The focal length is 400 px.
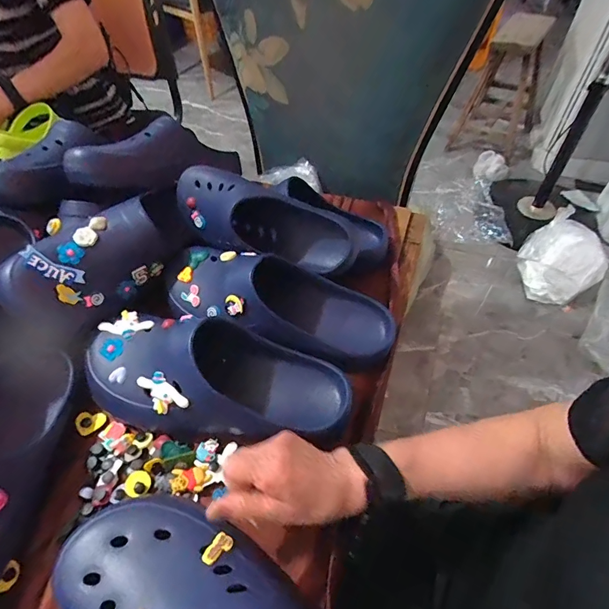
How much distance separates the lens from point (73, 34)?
2.507 feet

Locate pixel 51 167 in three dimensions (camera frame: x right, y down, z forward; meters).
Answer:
(-0.342, -0.185, 0.534)

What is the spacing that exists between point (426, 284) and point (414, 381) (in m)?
0.38

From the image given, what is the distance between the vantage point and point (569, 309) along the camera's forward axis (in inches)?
47.06

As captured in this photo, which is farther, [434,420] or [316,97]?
[434,420]

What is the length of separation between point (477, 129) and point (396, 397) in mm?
1246

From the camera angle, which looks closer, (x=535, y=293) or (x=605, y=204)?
(x=535, y=293)

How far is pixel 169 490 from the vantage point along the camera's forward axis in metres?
0.39

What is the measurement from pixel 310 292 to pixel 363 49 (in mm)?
367

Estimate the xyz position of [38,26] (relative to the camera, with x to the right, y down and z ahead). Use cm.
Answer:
(-53.8, -56.4, 80.1)

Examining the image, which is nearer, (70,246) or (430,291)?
(70,246)

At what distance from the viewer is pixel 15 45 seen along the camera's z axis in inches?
32.36

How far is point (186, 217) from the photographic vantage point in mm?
548

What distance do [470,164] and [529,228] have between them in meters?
0.38

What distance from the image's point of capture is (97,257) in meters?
0.45

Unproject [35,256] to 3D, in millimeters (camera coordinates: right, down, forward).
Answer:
(-285, -51, 417)

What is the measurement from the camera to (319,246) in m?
0.51

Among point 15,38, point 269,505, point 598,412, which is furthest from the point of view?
point 15,38

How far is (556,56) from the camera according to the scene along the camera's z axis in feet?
5.63

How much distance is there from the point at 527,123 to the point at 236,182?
1604 millimetres

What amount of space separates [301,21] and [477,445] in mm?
588

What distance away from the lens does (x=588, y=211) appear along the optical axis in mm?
1397

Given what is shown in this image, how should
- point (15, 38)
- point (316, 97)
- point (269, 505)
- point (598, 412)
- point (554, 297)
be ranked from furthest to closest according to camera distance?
1. point (554, 297)
2. point (15, 38)
3. point (316, 97)
4. point (269, 505)
5. point (598, 412)
